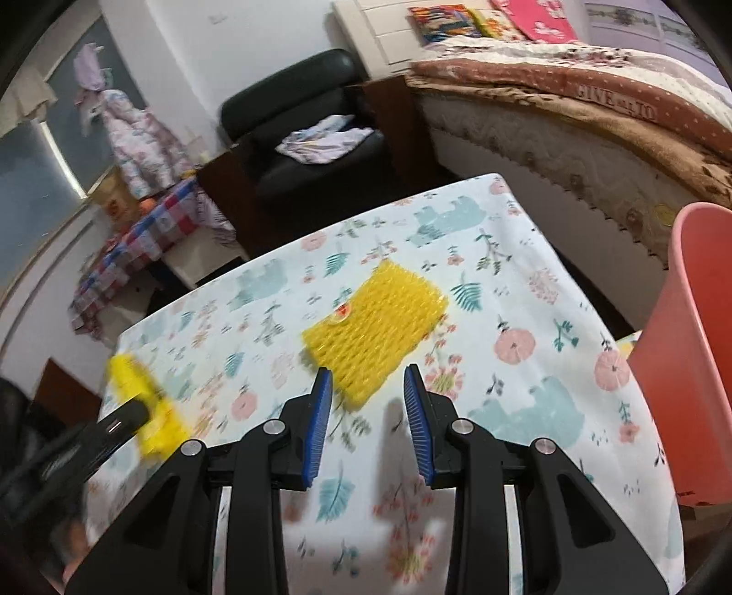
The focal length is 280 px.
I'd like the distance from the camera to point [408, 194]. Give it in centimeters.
113.6 cm
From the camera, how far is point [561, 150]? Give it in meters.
0.416 m
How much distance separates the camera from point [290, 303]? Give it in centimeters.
21.7 cm
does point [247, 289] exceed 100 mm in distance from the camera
yep
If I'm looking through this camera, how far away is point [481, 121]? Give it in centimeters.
63.2 cm
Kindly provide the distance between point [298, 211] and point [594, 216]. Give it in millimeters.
991 mm
